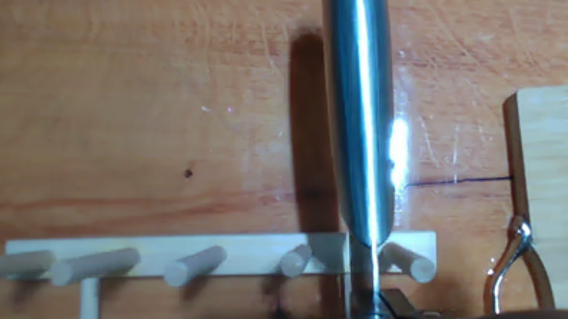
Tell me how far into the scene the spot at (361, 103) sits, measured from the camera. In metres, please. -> 0.20 metres
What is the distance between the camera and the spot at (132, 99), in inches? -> 14 inches
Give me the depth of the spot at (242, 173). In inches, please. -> 13 inches
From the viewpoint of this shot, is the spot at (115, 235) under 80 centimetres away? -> Yes
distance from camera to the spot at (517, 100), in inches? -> 13 inches
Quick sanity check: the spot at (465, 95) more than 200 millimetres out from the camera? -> Yes
